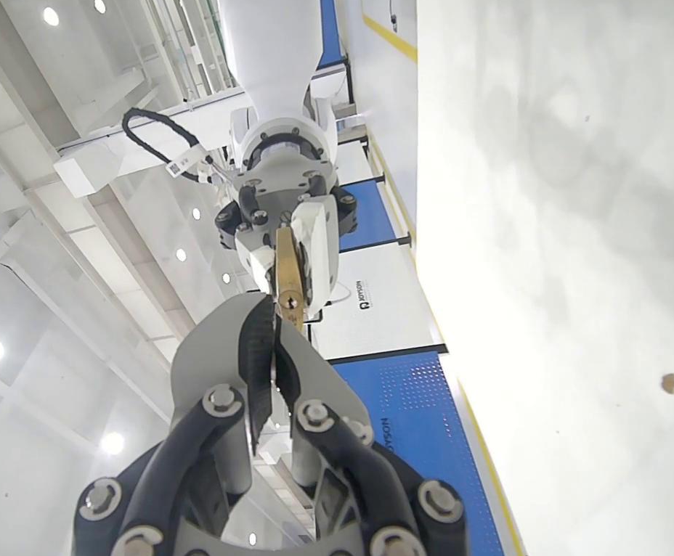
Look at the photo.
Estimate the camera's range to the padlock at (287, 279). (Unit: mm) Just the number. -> 157
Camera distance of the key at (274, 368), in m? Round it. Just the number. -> 0.12
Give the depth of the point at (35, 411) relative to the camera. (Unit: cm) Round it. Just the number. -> 235
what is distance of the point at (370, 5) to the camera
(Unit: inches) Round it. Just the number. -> 151
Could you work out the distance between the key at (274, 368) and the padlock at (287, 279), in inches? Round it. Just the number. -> 2
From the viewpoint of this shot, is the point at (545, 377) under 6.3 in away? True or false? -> False.
